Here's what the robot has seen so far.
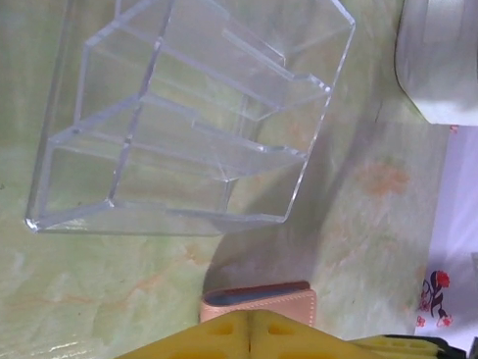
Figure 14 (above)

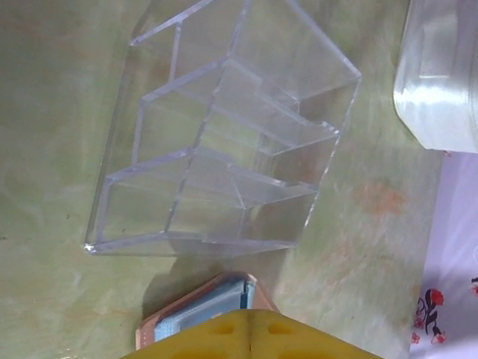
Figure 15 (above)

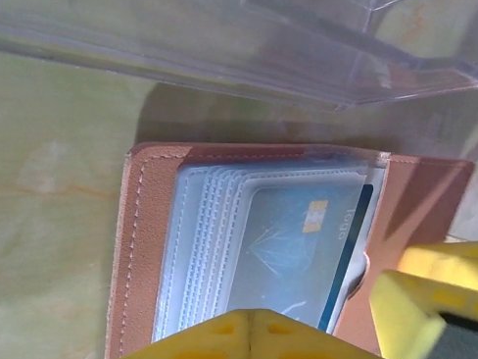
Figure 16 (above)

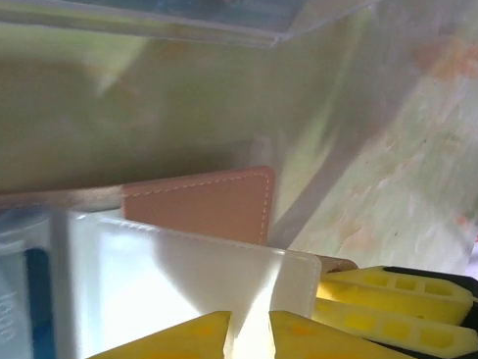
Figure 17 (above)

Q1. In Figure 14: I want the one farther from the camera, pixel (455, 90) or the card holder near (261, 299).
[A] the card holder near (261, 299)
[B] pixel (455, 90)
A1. B

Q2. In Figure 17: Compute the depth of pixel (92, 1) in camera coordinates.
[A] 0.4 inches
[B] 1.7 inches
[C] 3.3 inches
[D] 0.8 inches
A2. C

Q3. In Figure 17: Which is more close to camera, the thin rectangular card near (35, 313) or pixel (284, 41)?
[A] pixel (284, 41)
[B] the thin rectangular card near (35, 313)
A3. B

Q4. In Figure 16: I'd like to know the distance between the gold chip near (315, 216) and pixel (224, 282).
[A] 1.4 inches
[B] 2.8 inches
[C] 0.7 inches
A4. A

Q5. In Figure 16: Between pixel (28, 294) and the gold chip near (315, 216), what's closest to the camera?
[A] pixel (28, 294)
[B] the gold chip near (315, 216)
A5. A

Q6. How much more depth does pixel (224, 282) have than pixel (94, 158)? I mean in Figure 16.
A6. 0.8 inches.

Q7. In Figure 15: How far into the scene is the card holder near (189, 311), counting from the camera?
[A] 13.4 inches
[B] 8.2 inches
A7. B

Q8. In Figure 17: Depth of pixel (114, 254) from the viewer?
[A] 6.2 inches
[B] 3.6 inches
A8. B

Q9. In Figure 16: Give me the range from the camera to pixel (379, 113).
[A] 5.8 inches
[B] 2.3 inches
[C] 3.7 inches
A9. A

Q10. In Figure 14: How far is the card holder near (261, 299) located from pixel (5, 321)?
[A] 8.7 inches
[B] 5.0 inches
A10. B

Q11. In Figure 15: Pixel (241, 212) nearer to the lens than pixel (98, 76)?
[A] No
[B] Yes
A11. A

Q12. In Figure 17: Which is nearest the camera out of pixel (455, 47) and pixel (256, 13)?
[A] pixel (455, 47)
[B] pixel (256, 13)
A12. B

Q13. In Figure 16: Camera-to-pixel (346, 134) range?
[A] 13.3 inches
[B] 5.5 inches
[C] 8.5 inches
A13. B

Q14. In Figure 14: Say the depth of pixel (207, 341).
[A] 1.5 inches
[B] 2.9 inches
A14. B

